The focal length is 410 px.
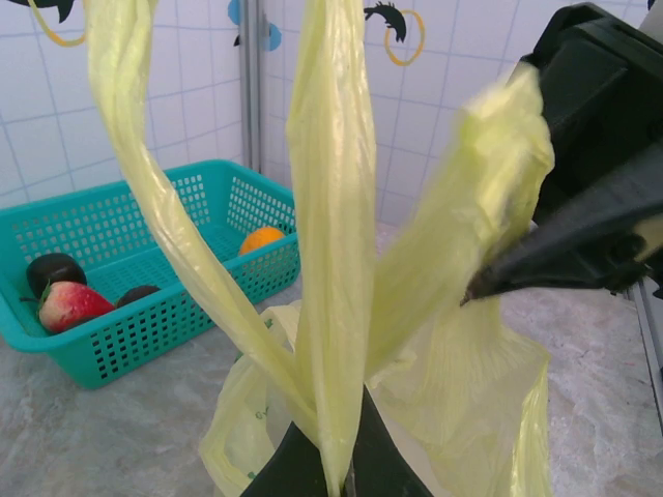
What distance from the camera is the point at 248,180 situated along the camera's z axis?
0.610m

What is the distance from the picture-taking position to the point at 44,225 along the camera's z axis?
493mm

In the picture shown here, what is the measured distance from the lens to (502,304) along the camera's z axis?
0.560m

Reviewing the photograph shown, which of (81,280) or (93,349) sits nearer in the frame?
(93,349)

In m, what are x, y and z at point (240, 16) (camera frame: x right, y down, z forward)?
(-0.162, -0.424, 0.728)

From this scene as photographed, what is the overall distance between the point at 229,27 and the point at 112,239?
0.434m

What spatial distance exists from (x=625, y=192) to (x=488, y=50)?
595 millimetres

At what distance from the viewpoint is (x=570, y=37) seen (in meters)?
0.136

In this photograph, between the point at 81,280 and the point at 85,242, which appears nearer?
the point at 81,280

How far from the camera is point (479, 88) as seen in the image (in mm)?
633

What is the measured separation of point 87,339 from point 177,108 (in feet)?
1.513

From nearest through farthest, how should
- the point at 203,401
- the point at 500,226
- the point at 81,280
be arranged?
the point at 500,226
the point at 203,401
the point at 81,280

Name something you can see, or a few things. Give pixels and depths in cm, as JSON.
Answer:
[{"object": "teal basket", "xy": [208, 202], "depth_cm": 64.5}]

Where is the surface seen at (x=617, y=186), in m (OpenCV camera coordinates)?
(0.077, -0.017, 0.107)

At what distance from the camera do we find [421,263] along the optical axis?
122 mm

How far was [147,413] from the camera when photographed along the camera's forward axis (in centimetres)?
38.2

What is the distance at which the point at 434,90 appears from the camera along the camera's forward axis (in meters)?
0.665

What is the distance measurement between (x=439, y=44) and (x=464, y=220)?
24.39 inches
